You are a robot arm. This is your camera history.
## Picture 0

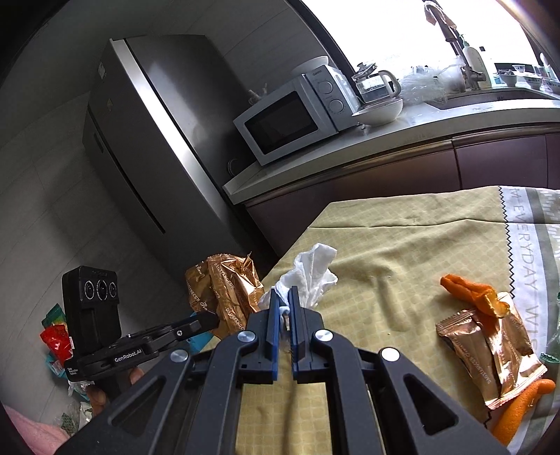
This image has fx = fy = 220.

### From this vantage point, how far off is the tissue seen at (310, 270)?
~13.9 centimetres

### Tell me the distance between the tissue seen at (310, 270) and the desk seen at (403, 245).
~18.1 centimetres

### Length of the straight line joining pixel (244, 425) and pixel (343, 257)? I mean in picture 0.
~26.3 centimetres

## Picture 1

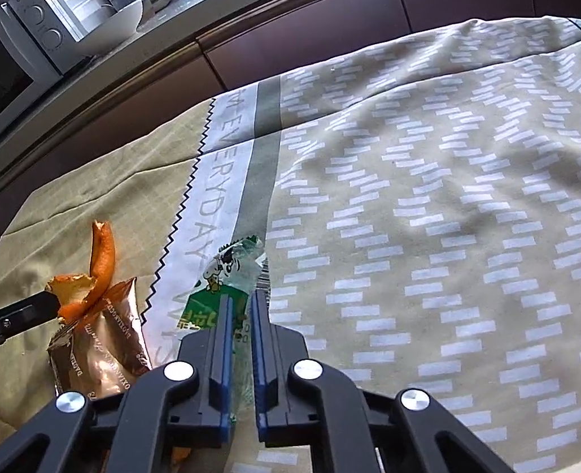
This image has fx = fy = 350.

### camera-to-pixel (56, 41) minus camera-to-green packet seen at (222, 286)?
~41.2 centimetres

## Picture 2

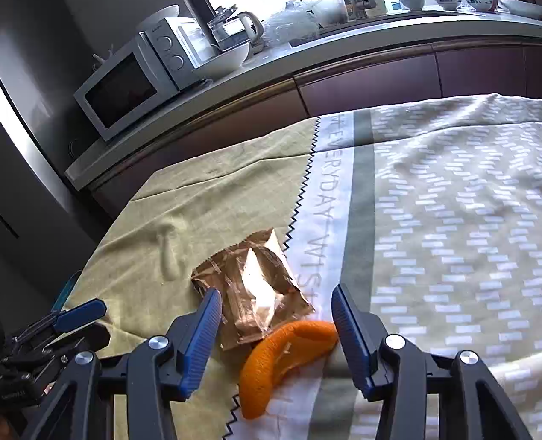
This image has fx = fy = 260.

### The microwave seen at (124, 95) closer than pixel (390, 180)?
nope

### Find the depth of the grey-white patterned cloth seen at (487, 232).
~13.9 centimetres

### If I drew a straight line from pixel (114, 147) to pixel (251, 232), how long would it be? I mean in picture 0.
~86.0 centimetres

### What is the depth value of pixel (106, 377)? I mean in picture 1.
~15.0 centimetres

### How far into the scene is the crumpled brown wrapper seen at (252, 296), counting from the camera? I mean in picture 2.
~17.5 centimetres

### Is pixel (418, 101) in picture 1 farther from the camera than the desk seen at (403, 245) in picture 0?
nope

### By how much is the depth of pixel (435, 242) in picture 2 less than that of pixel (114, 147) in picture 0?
61.2 centimetres

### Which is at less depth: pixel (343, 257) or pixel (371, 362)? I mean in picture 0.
pixel (371, 362)

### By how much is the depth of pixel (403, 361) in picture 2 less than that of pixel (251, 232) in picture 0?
81.4 centimetres

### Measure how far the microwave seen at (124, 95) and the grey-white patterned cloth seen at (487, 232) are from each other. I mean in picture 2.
~95.1 centimetres

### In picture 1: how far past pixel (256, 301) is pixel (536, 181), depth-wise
~2.6 centimetres

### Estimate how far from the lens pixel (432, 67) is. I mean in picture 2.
~44.1 centimetres

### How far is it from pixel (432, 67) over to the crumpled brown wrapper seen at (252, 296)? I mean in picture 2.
~61.6 centimetres

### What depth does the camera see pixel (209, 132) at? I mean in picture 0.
~76.6 centimetres

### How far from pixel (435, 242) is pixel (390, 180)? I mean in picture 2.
~7.7 centimetres

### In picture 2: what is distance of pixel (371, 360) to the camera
~6.9 centimetres

